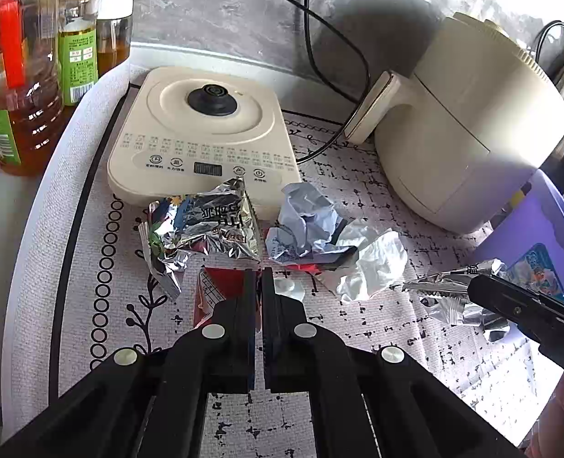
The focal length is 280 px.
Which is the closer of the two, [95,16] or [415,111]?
[95,16]

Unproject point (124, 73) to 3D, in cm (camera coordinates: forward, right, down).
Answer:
(25.6, -18.3, -18.1)

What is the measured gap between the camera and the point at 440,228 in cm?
35.6

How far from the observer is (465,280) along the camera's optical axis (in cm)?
16.6

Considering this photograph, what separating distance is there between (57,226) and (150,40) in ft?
0.887

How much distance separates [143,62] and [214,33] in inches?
4.02

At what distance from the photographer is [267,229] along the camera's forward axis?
235 millimetres

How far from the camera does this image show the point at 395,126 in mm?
339

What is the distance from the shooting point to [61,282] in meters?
0.149

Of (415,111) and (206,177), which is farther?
(415,111)

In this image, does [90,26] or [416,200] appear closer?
[90,26]

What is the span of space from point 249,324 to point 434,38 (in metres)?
0.403

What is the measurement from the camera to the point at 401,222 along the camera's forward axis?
0.326 meters

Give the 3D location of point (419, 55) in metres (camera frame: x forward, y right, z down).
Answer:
(0.352, 0.232, -0.272)

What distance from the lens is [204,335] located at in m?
0.077

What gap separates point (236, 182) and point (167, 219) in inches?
2.44

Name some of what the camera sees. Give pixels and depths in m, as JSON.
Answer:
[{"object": "cream air fryer", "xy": [471, 127], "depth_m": 0.237}, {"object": "red wrapper", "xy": [219, 284], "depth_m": 0.127}]

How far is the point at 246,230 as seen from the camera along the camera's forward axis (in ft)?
0.598
